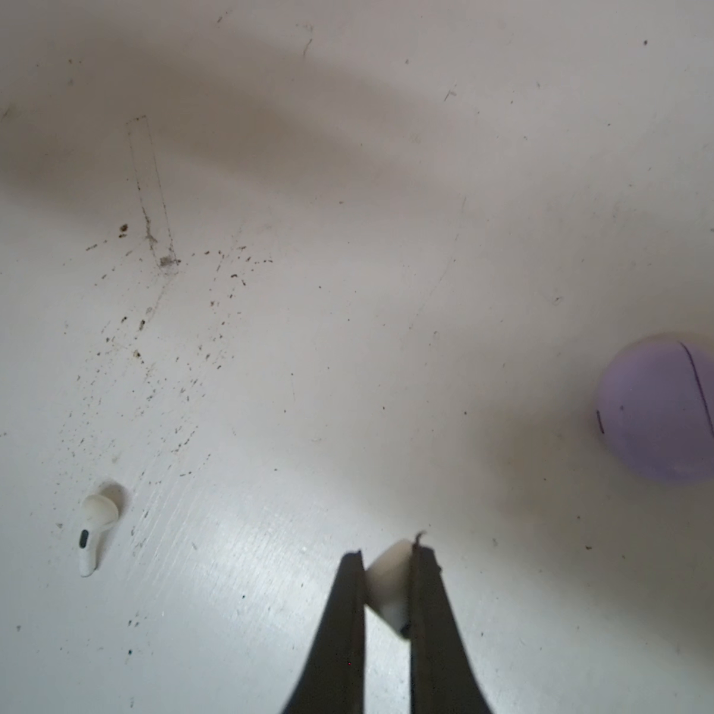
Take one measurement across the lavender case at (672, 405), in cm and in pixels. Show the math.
Actual size ≈ 4.8 cm
Edge pixels: (656, 479), (686, 344)
Size in the image = √((686 - 656)² + (479 - 344)²) = 138 px
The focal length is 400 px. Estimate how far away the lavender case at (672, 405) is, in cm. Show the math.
Distance from the camera = focal length · actual size / size in the image = 400 · 4.8 / 138 = 13.9 cm
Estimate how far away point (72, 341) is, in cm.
20.2
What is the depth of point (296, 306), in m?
0.190
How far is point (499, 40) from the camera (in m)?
0.199
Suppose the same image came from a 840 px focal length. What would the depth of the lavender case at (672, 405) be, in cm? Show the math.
Distance from the camera = focal length · actual size / size in the image = 840 · 4.8 / 138 = 29.2 cm
